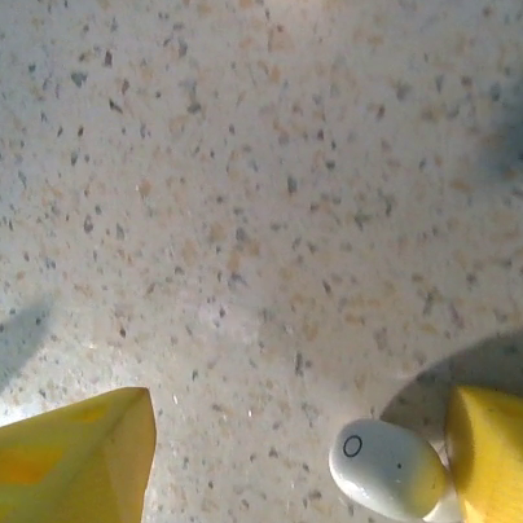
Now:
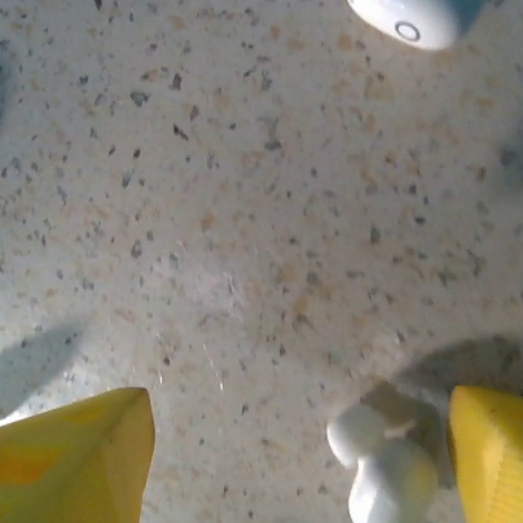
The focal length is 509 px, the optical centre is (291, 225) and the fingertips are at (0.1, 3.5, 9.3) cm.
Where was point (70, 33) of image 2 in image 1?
[18, 25]
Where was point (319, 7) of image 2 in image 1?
out of view
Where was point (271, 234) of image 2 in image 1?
[201, 195]
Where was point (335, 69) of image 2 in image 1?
[240, 27]
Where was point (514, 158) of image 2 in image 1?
[409, 91]
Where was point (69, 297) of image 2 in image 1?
[35, 278]
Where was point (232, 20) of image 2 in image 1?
out of view
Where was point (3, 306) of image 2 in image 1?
out of view
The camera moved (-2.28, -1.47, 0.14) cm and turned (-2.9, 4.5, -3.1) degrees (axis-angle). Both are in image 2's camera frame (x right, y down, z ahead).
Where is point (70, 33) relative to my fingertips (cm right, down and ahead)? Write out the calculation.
Same point in image 1: (18, 25)
Lens distortion: small
Corrected for the turn = (18, 25) rotated by (2.9, -4.5, 3.1) degrees = (-30, -32)
Parallax in x = -30 - 70 = -100 px
Pixels from centre = -30 - 291 = -321 px
Depth = (focal length × move right - pixels from centre × move ahead) / parallax = (509 × (-2.28) - (-321) × 0.14) / (-100) = (-1160.52 - (-44.94)) / (-100) = -1115.58 / (-100) = 11.2 cm
Right of the camera = (x - centre x) × depth / focal length = (70 - 291) × 11.2 / 509 = -4.9 cm
Down from the camera = (y - centre y) × depth / focal length = (33 - 225) × 11.2 / 509 = -4.2 cm
Offset = (right, down, depth) - fingertips = (-4.9, -4.2, 11.2) - (0.1, 3.5, 9.3) = (-5.0, -7.7, 1.9) cm
Is that point where the fingertips would close? no
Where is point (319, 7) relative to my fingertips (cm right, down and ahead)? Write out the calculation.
Same point in image 1: out of view, so can't triangulate
Depth ≈ 9.0 cm
Right of the camera = (x - centre x) × depth / focal length = (319 - 291) × 9.0 / 509 = 0.5 cm
Down from the camera = (y - centre y) × depth / focal length = (7 - 225) × 9.0 / 509 = -3.9 cm
Offset = (right, down, depth) - fingertips = (0.5, -3.9, 9.0) - (0.1, 3.5, 9.3) = (0.4, -7.4, -0.3) cm
Is that point where the fingertips would close? no
